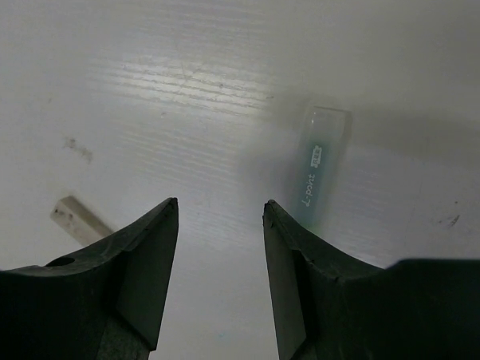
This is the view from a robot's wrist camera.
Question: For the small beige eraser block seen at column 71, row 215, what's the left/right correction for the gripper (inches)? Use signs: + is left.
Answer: +4.8

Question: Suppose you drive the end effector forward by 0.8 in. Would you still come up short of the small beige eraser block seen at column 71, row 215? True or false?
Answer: True

